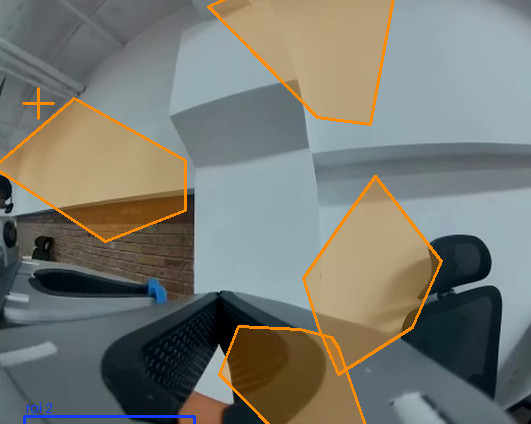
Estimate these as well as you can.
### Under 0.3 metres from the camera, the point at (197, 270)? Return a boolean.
False

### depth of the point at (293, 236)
0.541 metres

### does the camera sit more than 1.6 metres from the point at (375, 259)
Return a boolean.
False

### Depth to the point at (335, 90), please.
0.581 metres

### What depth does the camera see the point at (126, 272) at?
0.895 metres

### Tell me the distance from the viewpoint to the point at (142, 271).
0.869 metres

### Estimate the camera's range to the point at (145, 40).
0.999 metres

